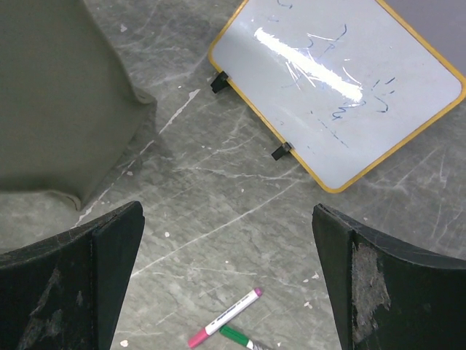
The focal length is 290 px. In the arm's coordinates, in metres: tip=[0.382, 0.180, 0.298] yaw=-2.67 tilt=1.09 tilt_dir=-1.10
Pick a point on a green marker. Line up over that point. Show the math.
Green marker: at (227, 332)
Where the gripper would land: (238, 224)
Error right in the picture ≈ -0.015 m
Error up in the picture ≈ -0.147 m
Picture right, in the arm's axes = (cos(yaw), sin(yaw)) = (cos(-2.67), sin(-2.67)) = (-0.891, -0.454)
Picture up, in the arm's axes = (-sin(yaw), cos(yaw)) = (0.454, -0.891)
Move = error right × picture right + error up × picture up = -0.015 × (-0.891, -0.454) + (-0.147) × (0.454, -0.891) = (-0.053, 0.138) m
New position = tip + move = (0.382, 0.180) + (-0.053, 0.138) = (0.329, 0.318) m
Distance to move = √((-0.053)² + 0.138²) = 0.148 m
Already lined up (within 0.02 m)? 0.148 ≥ 0.02, so no
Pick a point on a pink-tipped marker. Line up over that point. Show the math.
Pink-tipped marker: at (255, 294)
Where the gripper would land: (238, 224)
Error right in the picture ≈ 0.024 m
Error up in the picture ≈ -0.098 m
Picture right, in the arm's axes = (cos(yaw), sin(yaw)) = (cos(-2.67), sin(-2.67)) = (-0.891, -0.454)
Picture up, in the arm's axes = (-sin(yaw), cos(yaw)) = (0.454, -0.891)
Move = error right × picture right + error up × picture up = 0.024 × (-0.891, -0.454) + (-0.098) × (0.454, -0.891) = (-0.066, 0.076) m
New position = tip + move = (0.382, 0.180) + (-0.066, 0.076) = (0.316, 0.256) m
Distance to move = √((-0.066)² + 0.076²) = 0.101 m
Already lined up (within 0.02 m)? 0.101 ≥ 0.02, so no
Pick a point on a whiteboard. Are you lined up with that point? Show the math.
Whiteboard: at (345, 83)
Where the gripper would land: (238, 224)
Error right in the picture ≈ 0.144 m
Error up in the picture ≈ 0.181 m
Picture right, in the arm's axes = (cos(yaw), sin(yaw)) = (cos(-2.67), sin(-2.67)) = (-0.891, -0.454)
Picture up, in the arm's axes = (-sin(yaw), cos(yaw)) = (0.454, -0.891)
Move = error right × picture right + error up × picture up = 0.144 × (-0.891, -0.454) + 0.181 × (0.454, -0.891) = (-0.046, -0.227) m
New position = tip + move = (0.382, 0.180) + (-0.046, -0.227) = (0.336, -0.047) m
Distance to move = √((-0.046)² + (-0.227)²) = 0.232 m
Lined up (within 0.02 m)? 0.232 ≥ 0.02, so no
